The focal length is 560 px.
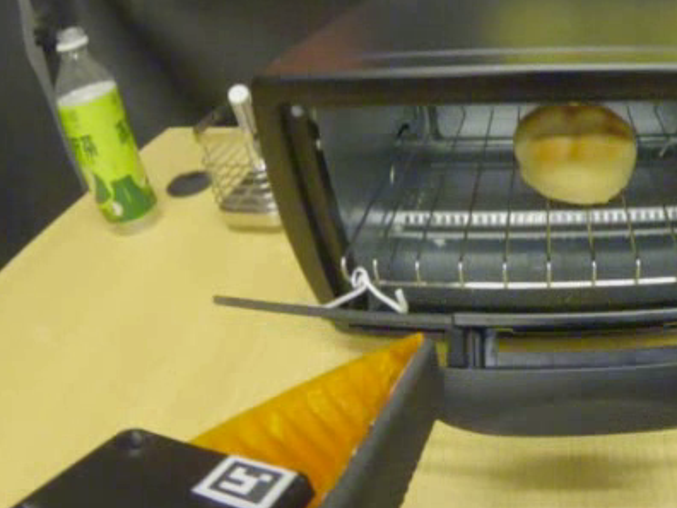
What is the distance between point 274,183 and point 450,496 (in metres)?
0.19

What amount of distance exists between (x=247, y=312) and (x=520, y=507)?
9.33 inches

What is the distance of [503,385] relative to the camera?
152 millimetres

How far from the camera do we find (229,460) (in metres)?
0.10

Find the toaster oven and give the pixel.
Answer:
(606, 146)

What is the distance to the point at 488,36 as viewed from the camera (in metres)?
0.22

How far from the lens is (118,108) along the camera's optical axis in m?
0.47

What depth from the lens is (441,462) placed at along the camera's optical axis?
269mm

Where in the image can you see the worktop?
[74, 342]

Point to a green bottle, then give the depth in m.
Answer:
[101,137], 0.462 m

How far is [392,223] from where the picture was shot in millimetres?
368

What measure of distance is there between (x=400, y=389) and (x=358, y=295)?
0.17m

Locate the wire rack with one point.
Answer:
(570,231)

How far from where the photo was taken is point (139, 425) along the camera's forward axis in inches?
13.06

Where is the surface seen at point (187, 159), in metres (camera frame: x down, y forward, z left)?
(-0.114, 0.646, 0.185)

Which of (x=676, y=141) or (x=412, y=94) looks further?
(x=676, y=141)

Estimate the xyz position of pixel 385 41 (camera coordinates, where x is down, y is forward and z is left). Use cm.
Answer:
(-10.9, 23.9, -1.7)

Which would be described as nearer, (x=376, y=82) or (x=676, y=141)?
(x=376, y=82)

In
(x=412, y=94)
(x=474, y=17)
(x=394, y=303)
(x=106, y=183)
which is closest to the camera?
(x=412, y=94)

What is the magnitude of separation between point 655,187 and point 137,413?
1.303 feet

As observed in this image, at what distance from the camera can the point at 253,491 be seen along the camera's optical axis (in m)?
0.09
